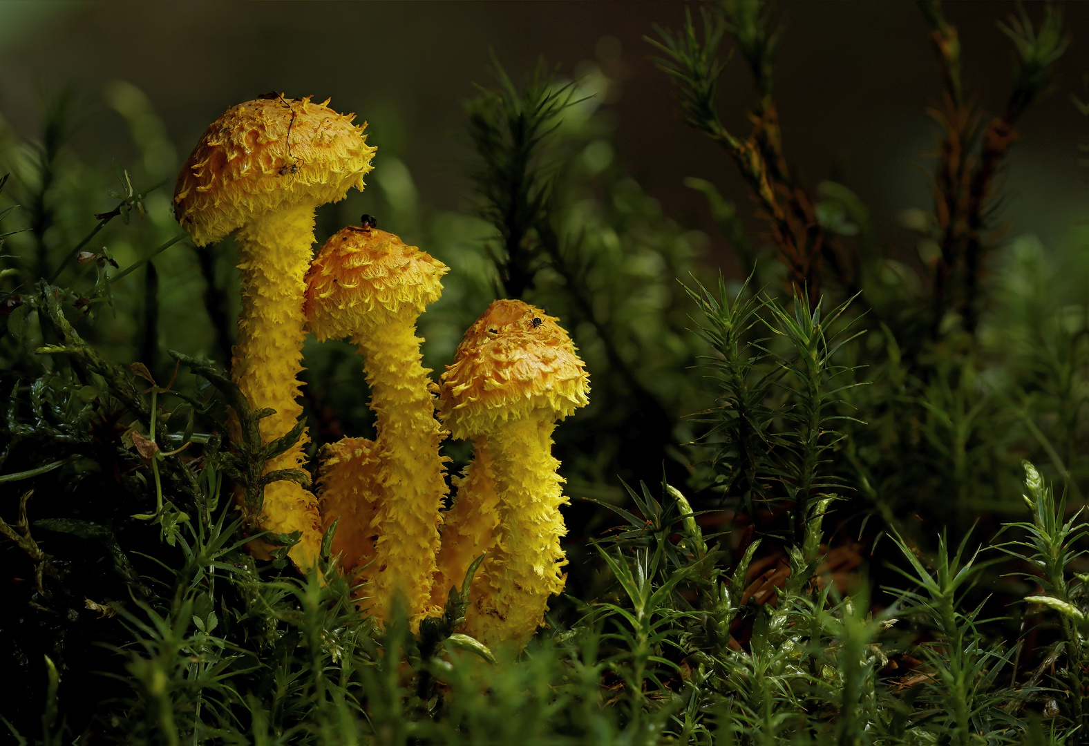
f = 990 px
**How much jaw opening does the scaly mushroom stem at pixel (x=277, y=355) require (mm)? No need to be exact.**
around 9 millimetres

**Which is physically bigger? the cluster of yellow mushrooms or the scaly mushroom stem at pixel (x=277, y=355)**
the cluster of yellow mushrooms

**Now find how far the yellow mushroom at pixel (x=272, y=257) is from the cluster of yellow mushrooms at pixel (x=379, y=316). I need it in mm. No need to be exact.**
around 17 millimetres

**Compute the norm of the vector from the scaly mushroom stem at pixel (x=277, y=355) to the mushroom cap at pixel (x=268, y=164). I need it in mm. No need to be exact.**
around 26 millimetres

